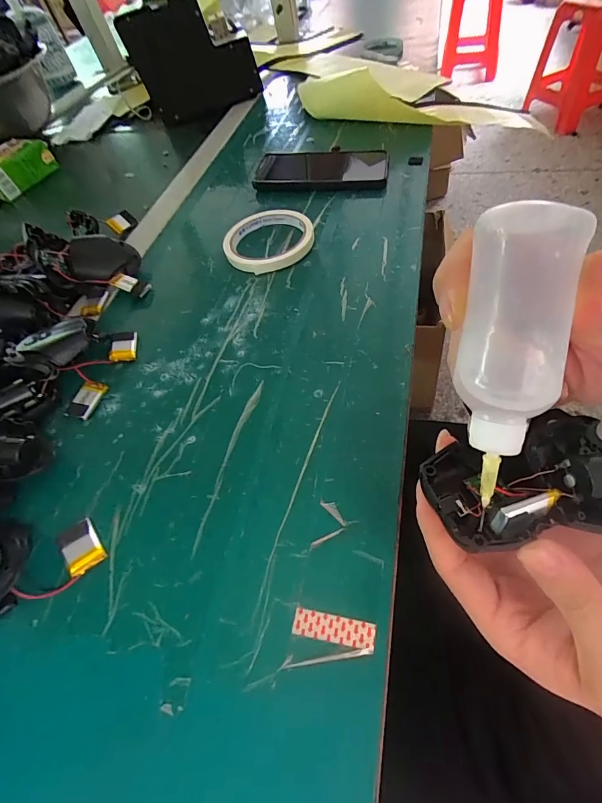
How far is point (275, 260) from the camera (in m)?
0.395
